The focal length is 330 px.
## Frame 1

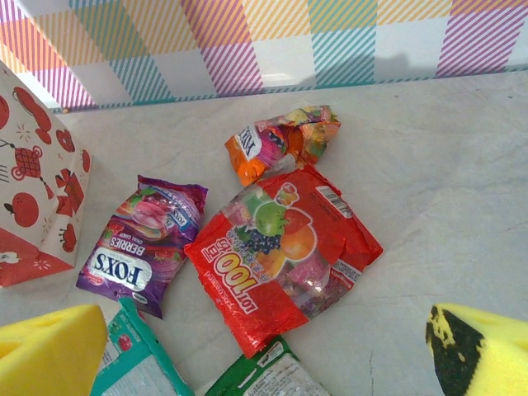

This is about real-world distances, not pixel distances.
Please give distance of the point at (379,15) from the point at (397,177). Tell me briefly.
Just about 8.5 inches.
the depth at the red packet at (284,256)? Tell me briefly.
It's roughly 12.2 inches from the lens.
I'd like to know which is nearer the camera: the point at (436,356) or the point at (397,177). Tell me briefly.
The closer one is the point at (436,356).
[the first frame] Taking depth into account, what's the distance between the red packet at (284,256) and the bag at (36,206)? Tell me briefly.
Straight line: 11.9 inches.
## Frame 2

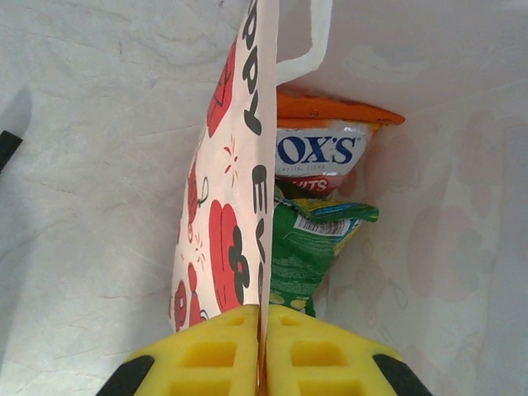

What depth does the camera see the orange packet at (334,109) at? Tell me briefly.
The camera is 8.2 inches from the orange packet at (334,109).
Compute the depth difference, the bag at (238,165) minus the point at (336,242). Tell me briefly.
Something like -4.7 inches.
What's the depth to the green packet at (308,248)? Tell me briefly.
Approximately 8.7 inches.
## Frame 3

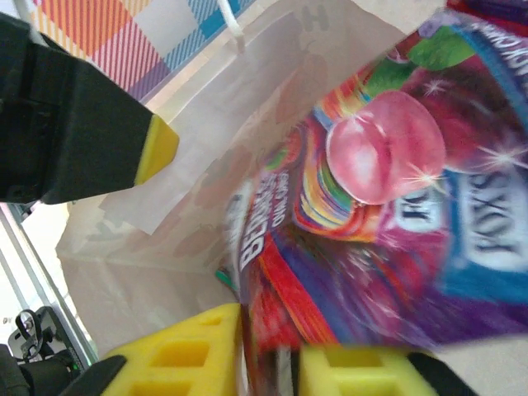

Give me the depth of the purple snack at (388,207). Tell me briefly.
Its depth is about 2.9 inches.
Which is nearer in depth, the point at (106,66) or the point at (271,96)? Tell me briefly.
The point at (271,96) is nearer.
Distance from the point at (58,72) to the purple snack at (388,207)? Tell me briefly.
approx 4.5 inches
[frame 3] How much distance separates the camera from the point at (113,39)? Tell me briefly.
Looks like 18.9 inches.
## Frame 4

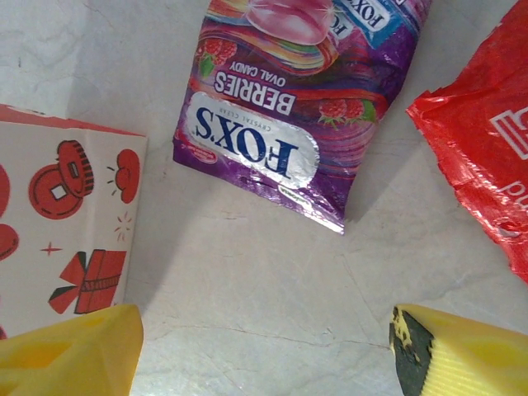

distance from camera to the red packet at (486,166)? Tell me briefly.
Maybe 4.6 inches.
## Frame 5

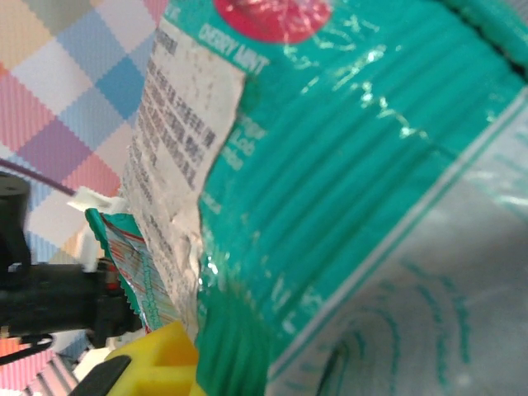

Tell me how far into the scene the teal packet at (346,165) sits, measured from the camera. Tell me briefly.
It's 1.8 inches away.
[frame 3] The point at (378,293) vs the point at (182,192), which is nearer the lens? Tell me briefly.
It looks like the point at (378,293) is nearer.
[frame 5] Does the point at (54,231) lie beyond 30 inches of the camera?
No
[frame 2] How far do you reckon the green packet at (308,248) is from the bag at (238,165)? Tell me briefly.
Straight line: 5.4 inches.
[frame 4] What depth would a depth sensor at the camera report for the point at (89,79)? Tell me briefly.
11.5 inches.
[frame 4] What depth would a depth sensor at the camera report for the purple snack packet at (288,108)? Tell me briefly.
6.7 inches or so.
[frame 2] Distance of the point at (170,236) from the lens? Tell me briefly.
It's 12.4 inches away.
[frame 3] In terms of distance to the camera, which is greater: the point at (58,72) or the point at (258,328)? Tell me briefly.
The point at (58,72) is farther.
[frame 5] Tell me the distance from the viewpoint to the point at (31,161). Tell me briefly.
Depth: 21.0 inches.
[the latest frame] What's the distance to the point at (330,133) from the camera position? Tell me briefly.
The camera is 1.9 inches from the point at (330,133).
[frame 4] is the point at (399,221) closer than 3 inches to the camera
No
